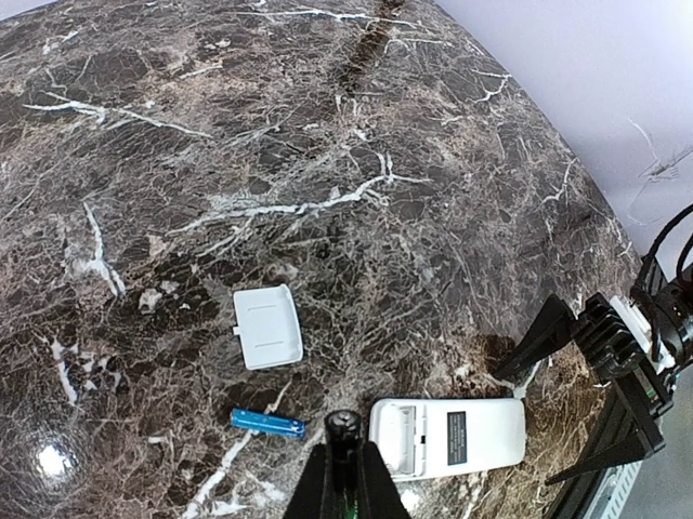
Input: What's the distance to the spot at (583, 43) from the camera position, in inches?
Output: 17.6in.
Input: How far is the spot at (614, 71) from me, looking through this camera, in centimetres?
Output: 43.1cm.
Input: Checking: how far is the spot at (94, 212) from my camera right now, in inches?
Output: 8.2in.
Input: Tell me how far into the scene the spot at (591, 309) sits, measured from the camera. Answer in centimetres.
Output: 15.9cm.
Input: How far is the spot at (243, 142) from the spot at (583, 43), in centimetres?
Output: 57.4cm.
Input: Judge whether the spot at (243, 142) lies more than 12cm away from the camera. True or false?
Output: True.
